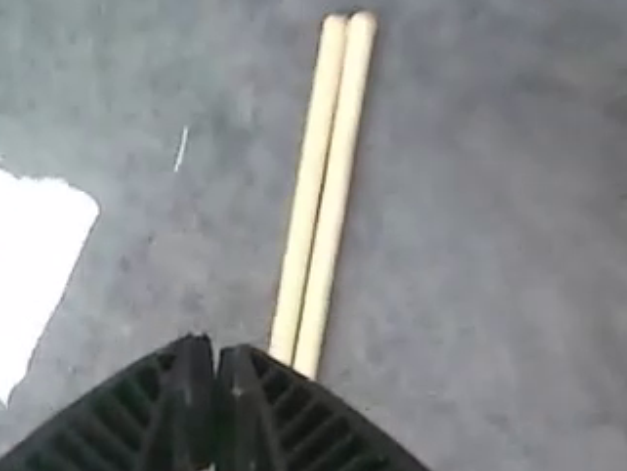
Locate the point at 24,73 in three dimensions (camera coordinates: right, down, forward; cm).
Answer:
(-6.2, -3.5, 18.8)

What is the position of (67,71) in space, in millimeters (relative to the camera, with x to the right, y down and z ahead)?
(-53, -35, 188)

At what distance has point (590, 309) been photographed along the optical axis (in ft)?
0.685

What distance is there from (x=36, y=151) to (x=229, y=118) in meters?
0.043

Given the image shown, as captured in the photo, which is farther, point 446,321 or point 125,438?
point 446,321

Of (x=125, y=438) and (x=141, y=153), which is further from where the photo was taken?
(x=141, y=153)

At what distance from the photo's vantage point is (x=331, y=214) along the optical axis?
19.7 cm

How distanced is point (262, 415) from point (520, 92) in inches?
4.31

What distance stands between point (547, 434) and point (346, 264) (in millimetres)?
66

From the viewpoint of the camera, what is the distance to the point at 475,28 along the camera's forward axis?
19.0cm

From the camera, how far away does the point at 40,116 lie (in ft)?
0.625

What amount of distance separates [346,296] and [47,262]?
69mm

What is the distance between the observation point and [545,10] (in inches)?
7.47

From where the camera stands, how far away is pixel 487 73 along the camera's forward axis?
0.193 metres

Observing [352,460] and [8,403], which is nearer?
[352,460]

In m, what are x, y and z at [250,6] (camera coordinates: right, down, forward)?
(-0.013, -0.049, 0.187)

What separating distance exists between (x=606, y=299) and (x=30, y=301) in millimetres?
134

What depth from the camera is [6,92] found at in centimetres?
18.9

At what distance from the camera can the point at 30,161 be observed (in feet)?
0.634

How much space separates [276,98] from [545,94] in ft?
0.194

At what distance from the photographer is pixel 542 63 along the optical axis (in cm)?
19.3
